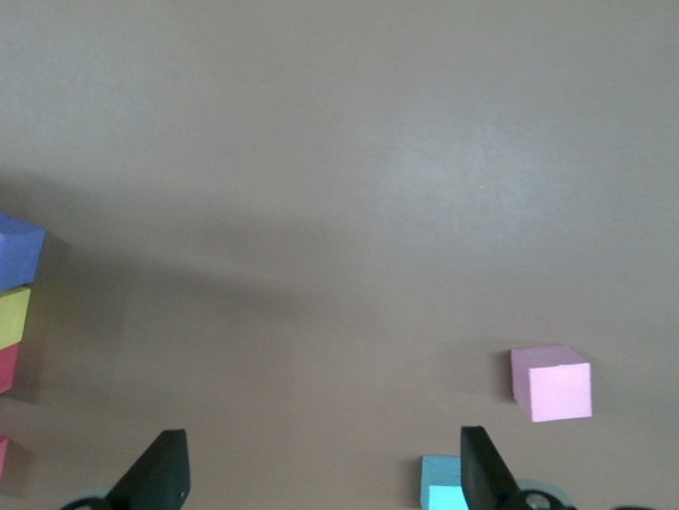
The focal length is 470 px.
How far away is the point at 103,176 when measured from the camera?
50.3 cm

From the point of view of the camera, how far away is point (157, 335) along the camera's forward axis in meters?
0.524

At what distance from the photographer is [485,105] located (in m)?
0.477

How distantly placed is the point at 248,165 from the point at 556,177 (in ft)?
1.070

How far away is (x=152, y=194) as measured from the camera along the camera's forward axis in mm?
503

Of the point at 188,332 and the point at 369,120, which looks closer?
the point at 369,120

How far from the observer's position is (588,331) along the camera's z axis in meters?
0.503

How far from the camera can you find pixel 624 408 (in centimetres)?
51.4

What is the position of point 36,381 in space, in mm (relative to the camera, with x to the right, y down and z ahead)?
(-348, 146, 538)

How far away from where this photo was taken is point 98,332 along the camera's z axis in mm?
527

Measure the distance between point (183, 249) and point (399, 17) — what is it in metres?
0.331

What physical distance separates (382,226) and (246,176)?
0.507 feet

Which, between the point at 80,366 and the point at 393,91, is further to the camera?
the point at 80,366

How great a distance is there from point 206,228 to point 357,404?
0.849ft

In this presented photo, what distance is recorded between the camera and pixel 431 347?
51.3cm

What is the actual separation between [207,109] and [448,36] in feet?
0.846

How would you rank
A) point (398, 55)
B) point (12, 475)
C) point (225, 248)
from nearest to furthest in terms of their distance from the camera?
point (398, 55)
point (225, 248)
point (12, 475)

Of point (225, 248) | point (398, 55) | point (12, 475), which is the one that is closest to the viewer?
point (398, 55)

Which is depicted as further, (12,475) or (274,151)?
(12,475)

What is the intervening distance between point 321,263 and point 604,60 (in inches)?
14.19

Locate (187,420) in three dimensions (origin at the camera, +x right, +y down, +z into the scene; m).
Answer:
(-0.176, 0.192, 0.535)

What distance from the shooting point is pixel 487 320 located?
507 millimetres

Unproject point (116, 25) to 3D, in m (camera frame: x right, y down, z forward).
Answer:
(-0.227, -0.233, 0.481)
